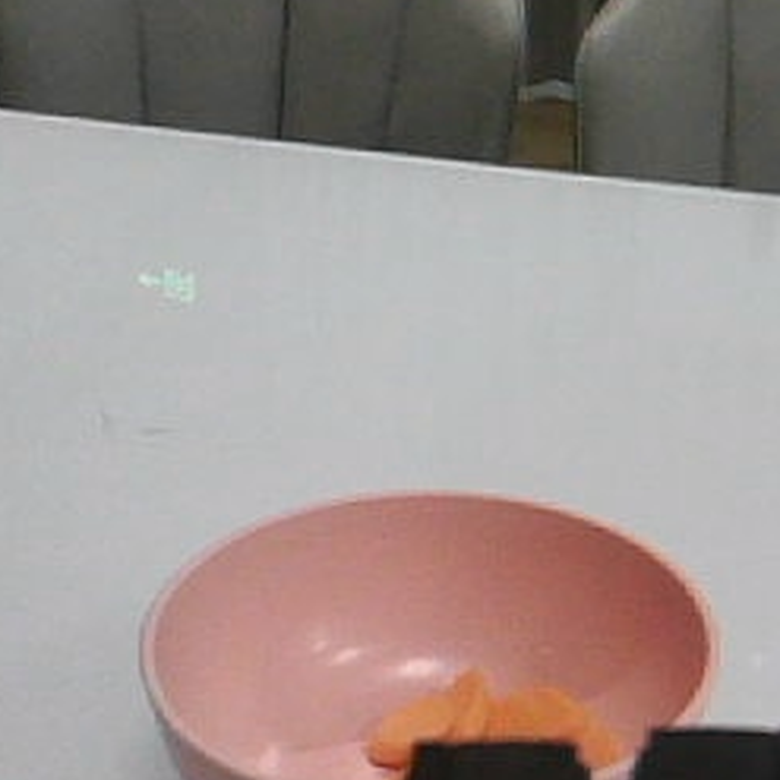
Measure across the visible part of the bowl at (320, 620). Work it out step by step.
Real size ≈ 13.9 cm
Opposite edges: (165, 741), (705, 607)
Size in pixels = √((705 − 165)² + (741 − 607)²) = 556 px
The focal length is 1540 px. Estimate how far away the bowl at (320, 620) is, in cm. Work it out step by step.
Depth = focal length × real size ÷ size in pixels = 1540 × 13.9 ÷ 556 = 38.5 cm
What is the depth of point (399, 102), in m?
1.352
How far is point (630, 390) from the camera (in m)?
0.650
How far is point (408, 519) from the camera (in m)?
0.441
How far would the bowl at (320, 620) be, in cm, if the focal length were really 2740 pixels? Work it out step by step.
Depth = focal length × real size ÷ size in pixels = 2740 × 13.9 ÷ 556 = 68.5 cm
